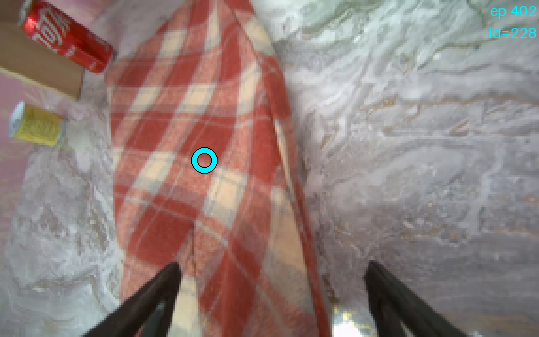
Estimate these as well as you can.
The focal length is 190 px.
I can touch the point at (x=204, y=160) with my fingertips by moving 66 mm left, 8 mm up and 108 mm forward.
